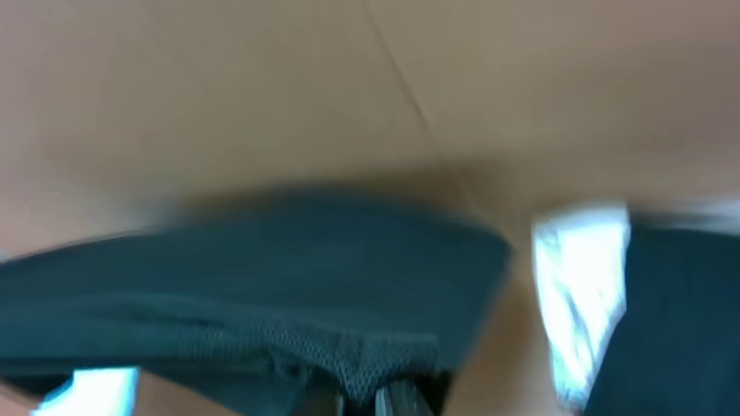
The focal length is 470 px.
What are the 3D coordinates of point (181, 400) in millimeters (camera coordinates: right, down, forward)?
(-266, 270, 656)

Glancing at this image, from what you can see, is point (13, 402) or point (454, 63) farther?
point (13, 402)

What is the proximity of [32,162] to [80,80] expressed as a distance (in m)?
0.180

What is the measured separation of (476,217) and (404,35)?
0.804 ft

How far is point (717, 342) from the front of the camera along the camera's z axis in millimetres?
303

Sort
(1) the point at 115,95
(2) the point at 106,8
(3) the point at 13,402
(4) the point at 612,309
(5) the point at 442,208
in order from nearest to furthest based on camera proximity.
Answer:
(2) the point at 106,8
(4) the point at 612,309
(1) the point at 115,95
(5) the point at 442,208
(3) the point at 13,402

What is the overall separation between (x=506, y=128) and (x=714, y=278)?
0.178m

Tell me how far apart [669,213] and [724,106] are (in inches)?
5.70

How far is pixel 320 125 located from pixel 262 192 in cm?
13.5

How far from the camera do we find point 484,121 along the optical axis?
376mm

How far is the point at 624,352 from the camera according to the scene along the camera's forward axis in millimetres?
319

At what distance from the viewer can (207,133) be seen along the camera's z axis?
0.416 meters

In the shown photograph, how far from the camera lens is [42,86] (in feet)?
1.259

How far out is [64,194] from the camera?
0.546m

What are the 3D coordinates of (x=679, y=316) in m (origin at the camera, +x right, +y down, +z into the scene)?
(0.207, 0.073, 0.319)

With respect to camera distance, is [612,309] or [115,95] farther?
[115,95]

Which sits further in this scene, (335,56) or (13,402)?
(13,402)

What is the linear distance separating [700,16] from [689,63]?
0.125ft

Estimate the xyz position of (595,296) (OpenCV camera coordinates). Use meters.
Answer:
(0.188, 0.073, 0.398)

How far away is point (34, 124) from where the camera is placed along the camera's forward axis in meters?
0.433

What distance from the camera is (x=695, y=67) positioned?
1.036ft

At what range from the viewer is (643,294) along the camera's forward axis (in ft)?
1.106

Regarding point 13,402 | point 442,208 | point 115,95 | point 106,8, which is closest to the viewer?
point 106,8
